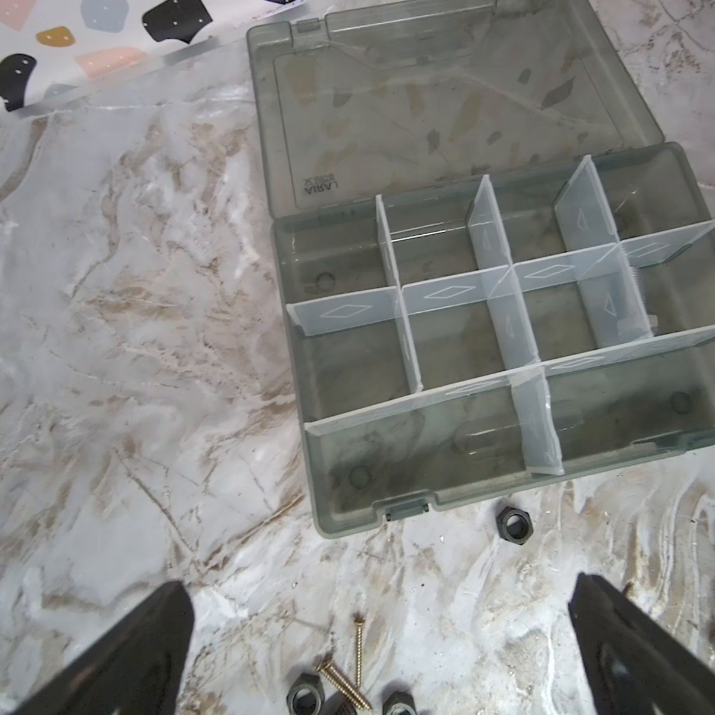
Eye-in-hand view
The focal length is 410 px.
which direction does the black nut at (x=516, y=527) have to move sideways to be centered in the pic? left
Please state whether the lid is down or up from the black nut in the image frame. up
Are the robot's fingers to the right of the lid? no
